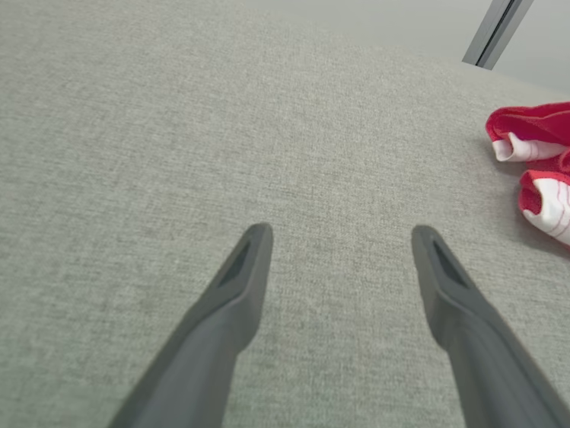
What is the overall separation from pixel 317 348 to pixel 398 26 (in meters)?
0.65

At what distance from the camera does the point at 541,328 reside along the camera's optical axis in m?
0.14

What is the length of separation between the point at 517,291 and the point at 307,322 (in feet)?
0.32

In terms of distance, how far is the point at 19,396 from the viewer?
113 mm

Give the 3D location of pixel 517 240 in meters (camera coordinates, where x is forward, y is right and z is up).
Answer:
(0.174, 0.119, -0.014)

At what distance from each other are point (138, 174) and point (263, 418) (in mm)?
110

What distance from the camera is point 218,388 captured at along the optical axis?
75 mm

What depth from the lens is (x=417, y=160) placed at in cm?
20.4

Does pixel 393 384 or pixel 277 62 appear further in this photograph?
pixel 277 62

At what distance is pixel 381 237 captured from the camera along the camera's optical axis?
16.3 centimetres

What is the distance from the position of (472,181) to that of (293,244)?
11.7 cm

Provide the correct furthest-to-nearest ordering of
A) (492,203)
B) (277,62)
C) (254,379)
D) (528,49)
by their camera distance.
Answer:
(528,49) > (277,62) > (492,203) > (254,379)

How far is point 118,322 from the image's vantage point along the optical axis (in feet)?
0.42

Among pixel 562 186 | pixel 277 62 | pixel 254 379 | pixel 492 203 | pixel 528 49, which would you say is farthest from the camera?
pixel 528 49

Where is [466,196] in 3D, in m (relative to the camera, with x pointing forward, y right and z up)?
(0.191, 0.099, 0.010)

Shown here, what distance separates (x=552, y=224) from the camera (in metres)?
0.15

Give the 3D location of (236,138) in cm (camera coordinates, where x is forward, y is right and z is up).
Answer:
(19.4, -2.4, 3.8)

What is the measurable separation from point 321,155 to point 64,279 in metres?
0.12

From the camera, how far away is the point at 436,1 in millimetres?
582

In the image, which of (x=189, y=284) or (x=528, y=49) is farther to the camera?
(x=528, y=49)

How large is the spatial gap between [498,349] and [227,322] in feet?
0.18

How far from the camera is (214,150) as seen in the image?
18.5 centimetres

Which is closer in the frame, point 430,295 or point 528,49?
point 430,295
